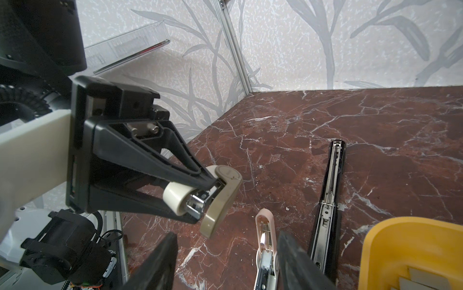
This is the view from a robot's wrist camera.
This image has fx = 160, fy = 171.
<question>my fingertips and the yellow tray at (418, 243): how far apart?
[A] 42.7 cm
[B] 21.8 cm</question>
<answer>B</answer>
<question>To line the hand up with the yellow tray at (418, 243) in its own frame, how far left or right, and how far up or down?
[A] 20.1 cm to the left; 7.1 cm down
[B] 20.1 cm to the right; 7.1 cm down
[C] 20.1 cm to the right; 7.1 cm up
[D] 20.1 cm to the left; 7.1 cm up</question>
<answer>B</answer>
